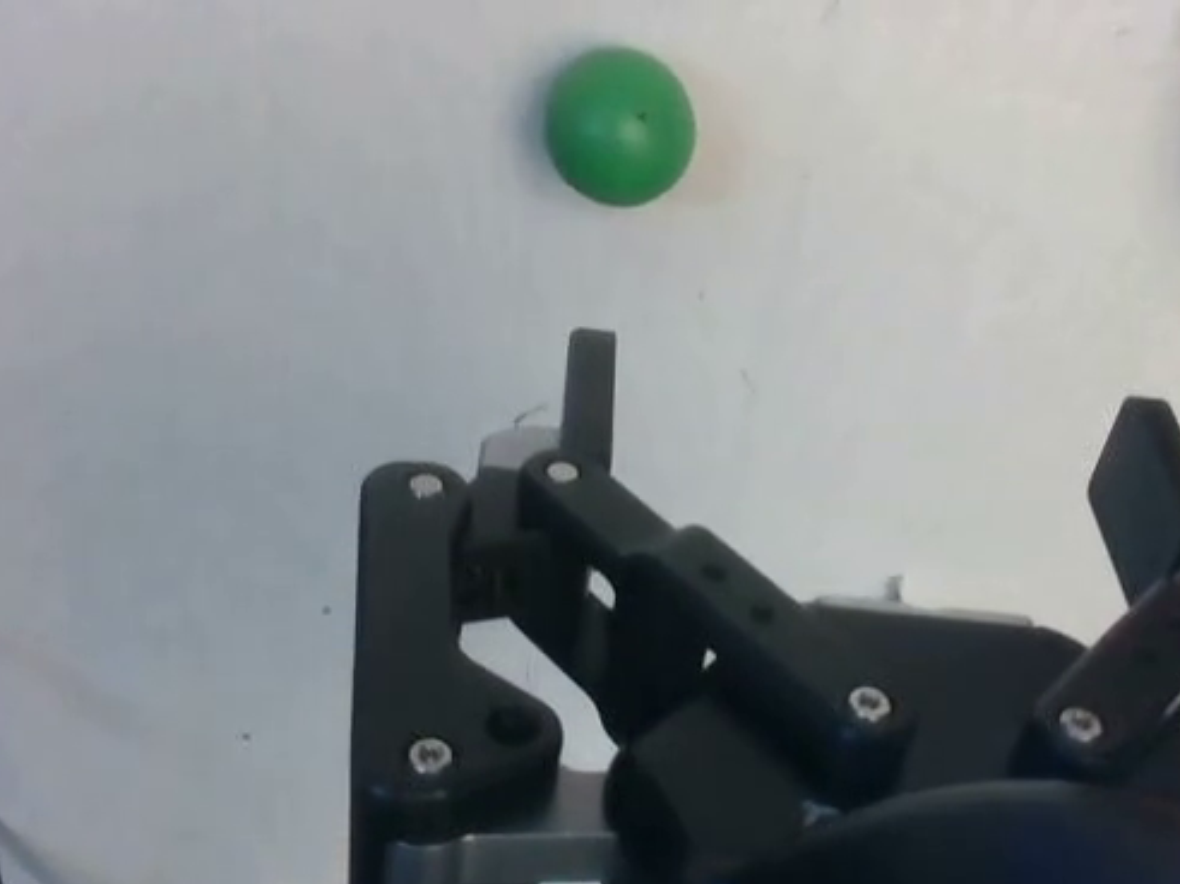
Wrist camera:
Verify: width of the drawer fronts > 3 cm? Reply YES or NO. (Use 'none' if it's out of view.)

none

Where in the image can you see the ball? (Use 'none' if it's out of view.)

<618, 128>

